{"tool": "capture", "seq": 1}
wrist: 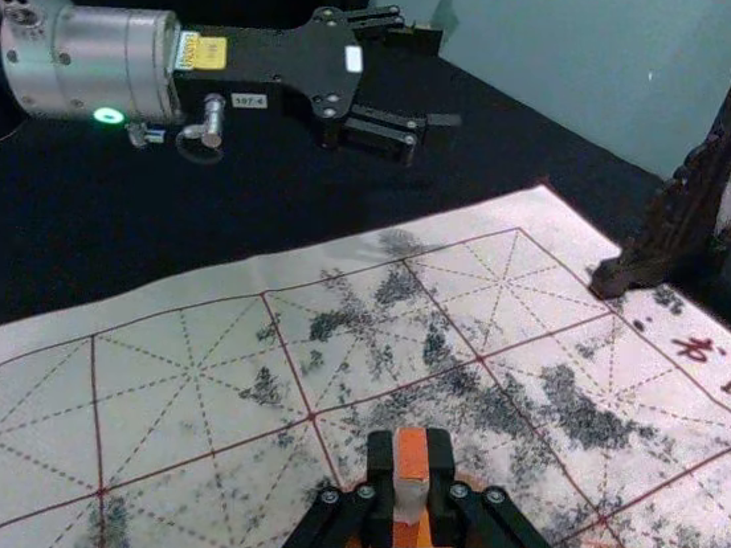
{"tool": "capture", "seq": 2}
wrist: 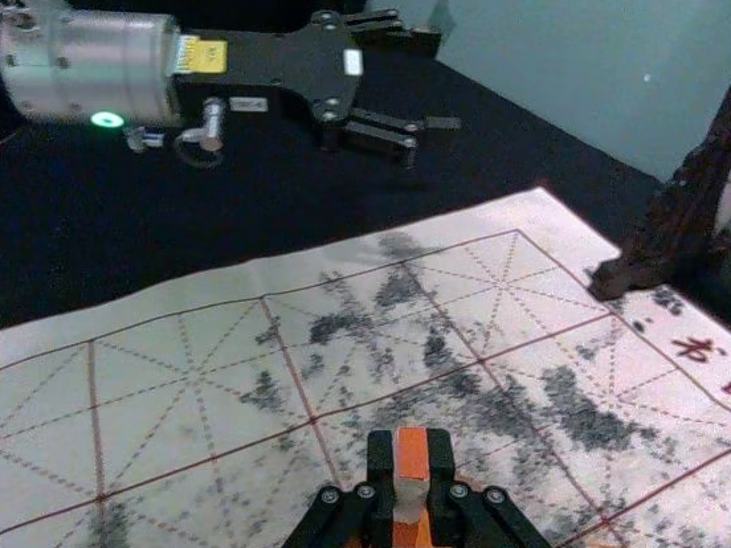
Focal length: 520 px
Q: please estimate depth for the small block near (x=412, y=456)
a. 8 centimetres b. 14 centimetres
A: b. 14 centimetres
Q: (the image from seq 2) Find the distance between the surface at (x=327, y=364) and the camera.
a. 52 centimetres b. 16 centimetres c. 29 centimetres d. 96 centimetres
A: c. 29 centimetres
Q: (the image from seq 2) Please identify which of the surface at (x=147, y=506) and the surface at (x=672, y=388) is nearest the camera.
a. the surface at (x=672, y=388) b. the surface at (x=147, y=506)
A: b. the surface at (x=147, y=506)
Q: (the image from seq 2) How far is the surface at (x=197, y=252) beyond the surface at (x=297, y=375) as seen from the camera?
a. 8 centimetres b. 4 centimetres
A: a. 8 centimetres
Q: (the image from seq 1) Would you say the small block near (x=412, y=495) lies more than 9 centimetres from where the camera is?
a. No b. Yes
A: b. Yes
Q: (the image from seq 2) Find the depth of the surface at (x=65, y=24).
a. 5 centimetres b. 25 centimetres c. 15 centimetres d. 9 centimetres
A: b. 25 centimetres
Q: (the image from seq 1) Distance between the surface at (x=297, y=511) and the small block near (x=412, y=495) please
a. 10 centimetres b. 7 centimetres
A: a. 10 centimetres
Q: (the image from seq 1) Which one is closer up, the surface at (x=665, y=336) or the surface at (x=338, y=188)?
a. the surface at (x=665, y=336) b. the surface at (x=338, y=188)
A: a. the surface at (x=665, y=336)
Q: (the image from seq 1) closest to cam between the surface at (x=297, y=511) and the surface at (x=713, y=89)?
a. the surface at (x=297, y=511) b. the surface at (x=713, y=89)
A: a. the surface at (x=297, y=511)
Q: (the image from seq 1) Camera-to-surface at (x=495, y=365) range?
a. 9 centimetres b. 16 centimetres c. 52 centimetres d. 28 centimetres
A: d. 28 centimetres
